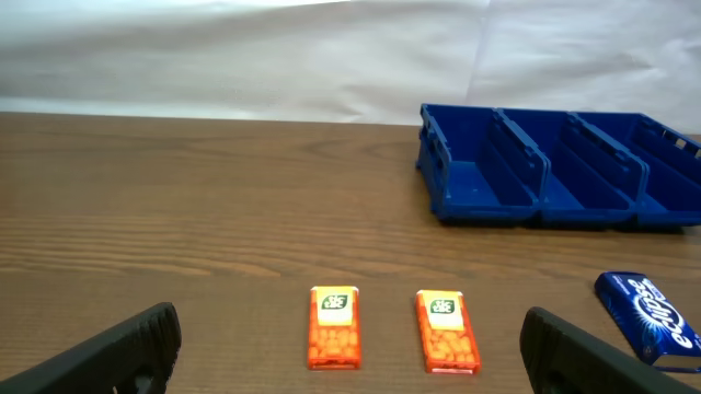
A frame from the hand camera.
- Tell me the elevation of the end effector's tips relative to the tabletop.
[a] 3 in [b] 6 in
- [b] 6 in
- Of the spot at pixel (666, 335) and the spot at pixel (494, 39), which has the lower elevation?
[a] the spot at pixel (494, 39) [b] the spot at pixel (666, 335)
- [b] the spot at pixel (666, 335)
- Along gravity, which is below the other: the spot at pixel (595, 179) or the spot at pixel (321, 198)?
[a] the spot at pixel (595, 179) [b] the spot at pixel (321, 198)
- [b] the spot at pixel (321, 198)
